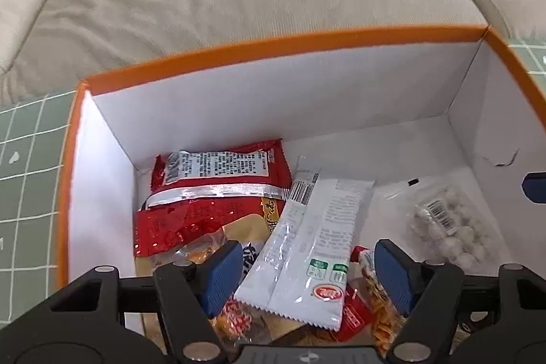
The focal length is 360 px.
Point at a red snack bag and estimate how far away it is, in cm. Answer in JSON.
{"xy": [204, 191], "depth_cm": 24.6}
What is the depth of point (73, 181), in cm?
16.0
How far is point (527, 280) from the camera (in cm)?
8.0
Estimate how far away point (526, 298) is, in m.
0.079
